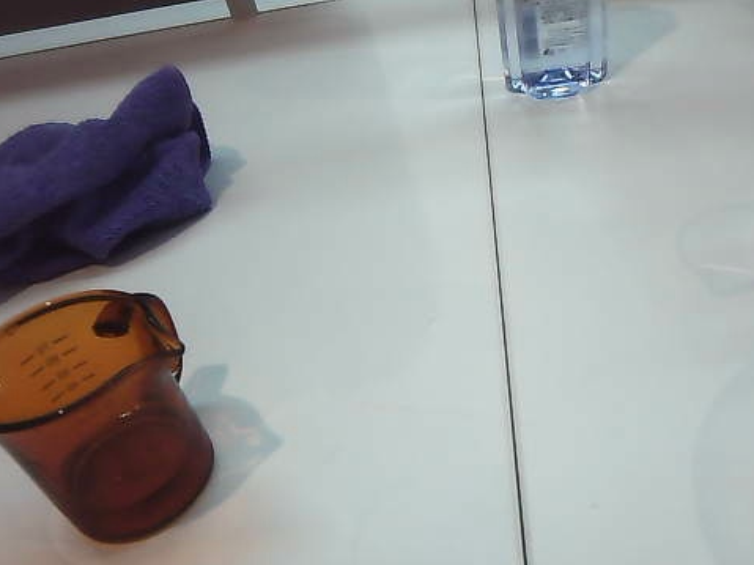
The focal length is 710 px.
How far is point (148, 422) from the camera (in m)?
0.214
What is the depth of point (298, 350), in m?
0.291
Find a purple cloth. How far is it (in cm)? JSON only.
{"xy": [48, 205], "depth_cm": 33.8}
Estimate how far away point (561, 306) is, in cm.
28.6
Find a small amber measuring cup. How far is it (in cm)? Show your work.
Location: (73, 383)
Opposite edges: (12, 319), (202, 487)
Size in the image = √((202 - 12)² + (487 - 319)²) = 254 px
Physical size ≈ 8.0 cm
Distance from the camera = focal length × physical size / size in the image = 710 × 8.0 / 254 = 22.4 cm
